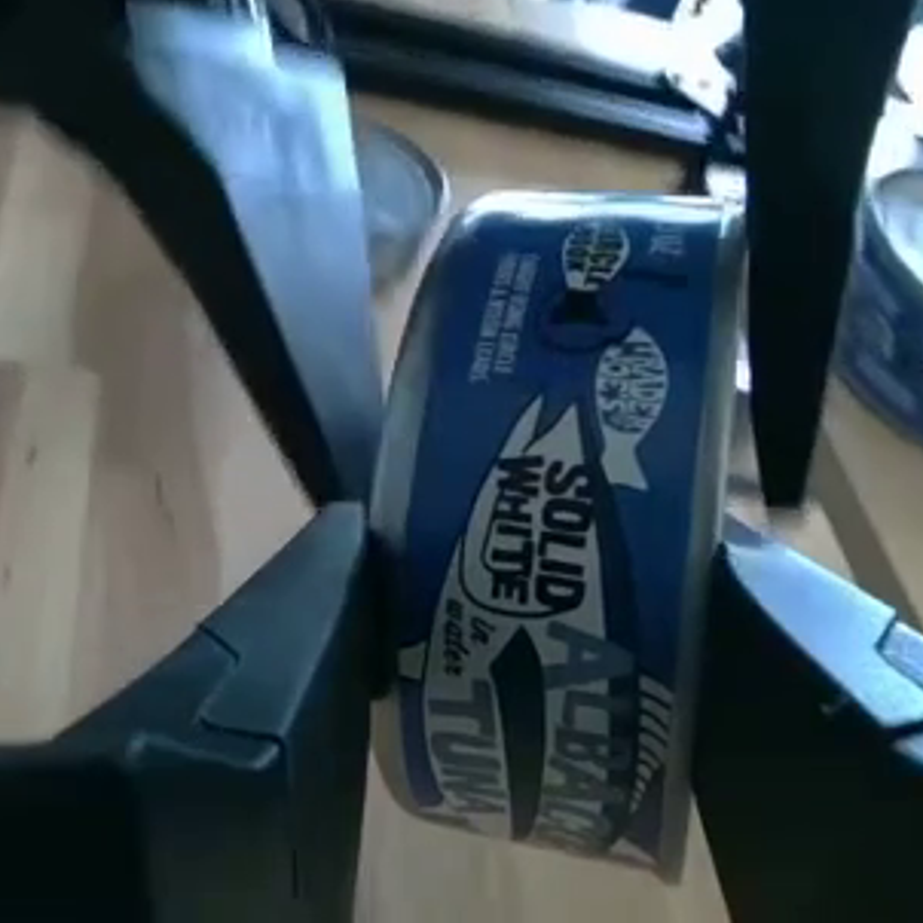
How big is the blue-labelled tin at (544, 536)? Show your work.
True size ≈ 6.8 cm
Endpoints: (508, 837), (585, 197)
Apparent size = √((585 − 508)² + (837 − 197)²) = 645 px
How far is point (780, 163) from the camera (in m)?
0.100
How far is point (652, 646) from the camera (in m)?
0.090
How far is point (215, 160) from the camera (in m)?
0.127
